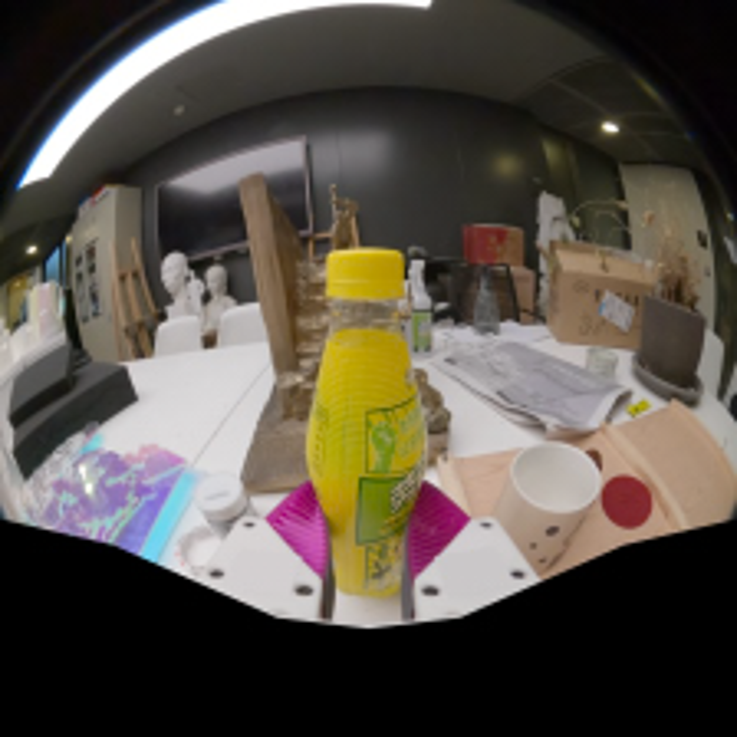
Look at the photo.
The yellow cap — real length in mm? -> 27
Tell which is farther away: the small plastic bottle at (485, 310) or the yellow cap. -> small plastic bottle
